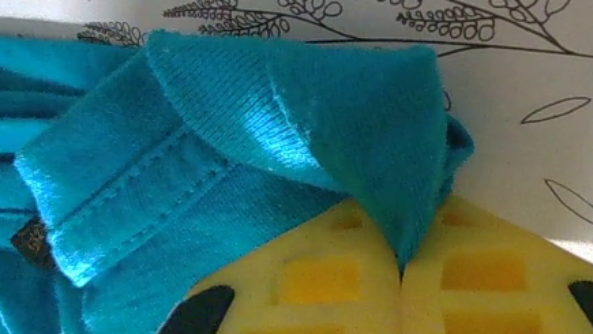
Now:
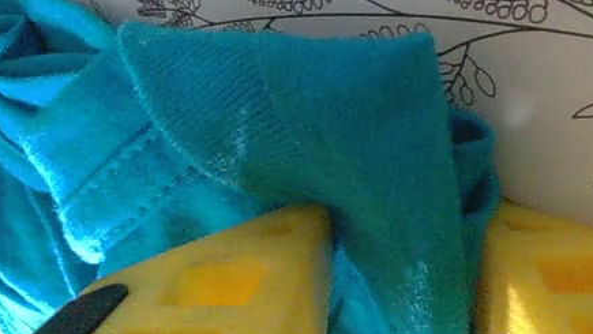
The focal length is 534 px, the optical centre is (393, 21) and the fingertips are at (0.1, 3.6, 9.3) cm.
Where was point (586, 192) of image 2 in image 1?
[536, 188]
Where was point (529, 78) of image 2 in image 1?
[481, 90]
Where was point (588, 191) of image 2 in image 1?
[537, 187]
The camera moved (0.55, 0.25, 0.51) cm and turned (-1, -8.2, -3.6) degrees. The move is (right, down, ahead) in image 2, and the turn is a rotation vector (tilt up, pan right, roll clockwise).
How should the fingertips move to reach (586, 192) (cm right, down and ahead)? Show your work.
In image 1: (536, 188)
Lens distortion: small
Without the rotation = (536, 188) rotated by (1, 8.2, 3.6) degrees = (609, 197)
Parallax in x = 609 - 586 = 23 px
Pixels from centre = 609 - 393 = 216 px
Depth = (focal length · move right - pixels from centre · move ahead) / parallax = (534 · 0.55 - 216 · 0.51) / 23 = (293.7 - 110.16) / 23 = 183.54 / 23 = 8.0 cm
Right of the camera = (x - centre x) · depth / focal length = (586 - 393) · 8.0 / 534 = 2.9 cm
Down from the camera = (y - centre y) · depth / focal length = (192 - 21) · 8.0 / 534 = 2.6 cm
Offset = (right, down, depth) - fingertips = (2.9, 2.6, 8.0) - (0.1, 3.6, 9.3) = (2.8, -1.0, -1.3) cm
If I closed now, would that point be between the fingertips? maybe
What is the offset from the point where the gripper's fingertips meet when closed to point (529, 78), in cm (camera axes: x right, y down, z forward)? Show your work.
In image 1: (481, 90)
Lens distortion: small
Without the rotation = (481, 90) rotated by (1, 8.2, 3.6) degrees = (557, 91)
Parallax in x = 557 - 529 = 28 px
Pixels from centre = 557 - 393 = 164 px
Depth = (focal length · move right - pixels from centre · move ahead) / parallax = (534 · 0.55 - 164 · 0.51) / 28 = (293.7 - 83.64) / 28 = 210.06 / 28 = 7.5 cm
Right of the camera = (x - centre x) · depth / focal length = (529 - 393) · 7.5 / 534 = 1.9 cm
Down from the camera = (y - centre y) · depth / focal length = (78 - 21) · 7.5 / 534 = 0.8 cm
Offset = (right, down, depth) - fingertips = (1.9, 0.8, 7.5) - (0.1, 3.6, 9.3) = (1.8, -2.8, -1.8) cm
If I closed now, would that point be between the fingertips? no
